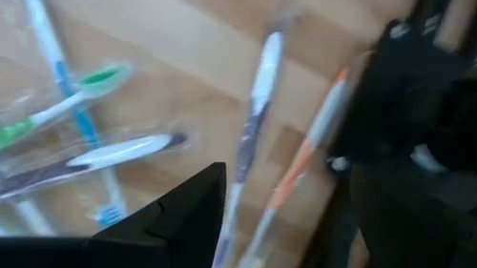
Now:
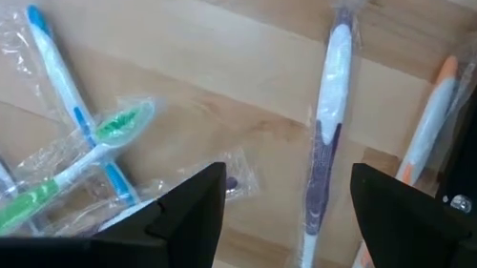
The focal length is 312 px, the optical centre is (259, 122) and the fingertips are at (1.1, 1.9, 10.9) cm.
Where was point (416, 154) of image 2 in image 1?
[316, 131]
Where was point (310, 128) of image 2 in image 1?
[246, 103]
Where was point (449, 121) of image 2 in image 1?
[338, 110]
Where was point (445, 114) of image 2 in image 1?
[337, 105]
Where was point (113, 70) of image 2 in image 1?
[93, 36]
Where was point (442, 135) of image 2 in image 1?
[333, 121]
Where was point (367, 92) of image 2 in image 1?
[288, 82]
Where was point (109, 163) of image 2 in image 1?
[83, 110]
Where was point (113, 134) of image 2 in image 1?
[92, 85]
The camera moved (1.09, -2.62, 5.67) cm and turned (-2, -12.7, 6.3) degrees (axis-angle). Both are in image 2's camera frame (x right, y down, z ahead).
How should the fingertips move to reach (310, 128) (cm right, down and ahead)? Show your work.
In image 1: (246, 103)
Lens distortion: small
Corrected for the turn = (246, 103) rotated by (2, 12.7, -6.3) degrees = (313, 89)
Parallax in y = 89 - 128 = -39 px
Pixels from centre = 89 - 122 = -33 px
Depth = (focal length × move down - pixels from centre × move ahead) / parallax = (312 × (-2.62) - (-33) × 5.67) / (-39) = (-817.44 - (-187.11)) / (-39) = -630.33 / (-39) = 16.2 cm
Right of the camera = (x - centre x) × depth / focal length = (310 - 259) × 16.2 / 312 = 2.6 cm
Down from the camera = (y - centre y) × depth / focal length = (128 - 122) × 16.2 / 312 = 0.3 cm
Offset = (right, down, depth) - fingertips = (2.6, 0.3, 16.2) - (1.1, 1.9, 10.9) = (1.5, -1.6, 5.3) cm
Is that point where the fingertips would close? no
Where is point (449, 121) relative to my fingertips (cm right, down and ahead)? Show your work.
In image 1: (338, 110)
Lens distortion: small
Corrected for the turn = (338, 110) rotated by (2, 12.7, -6.3) degrees = (415, 84)
Parallax in y = 84 - 121 = -37 px
Pixels from centre = 84 - 122 = -38 px
Depth = (focal length × move down - pixels from centre × move ahead) / parallax = (312 × (-2.62) - (-38) × 5.67) / (-37) = (-817.44 - (-215.46)) / (-37) = -601.98 / (-37) = 16.3 cm
Right of the camera = (x - centre x) × depth / focal length = (449 - 259) × 16.3 / 312 = 9.9 cm
Down from the camera = (y - centre y) × depth / focal length = (121 - 122) × 16.3 / 312 = -0.1 cm
Offset = (right, down, depth) - fingertips = (9.9, -0.1, 16.3) - (1.1, 1.9, 10.9) = (8.8, -2.0, 5.4) cm
Is that point where the fingertips would close? no
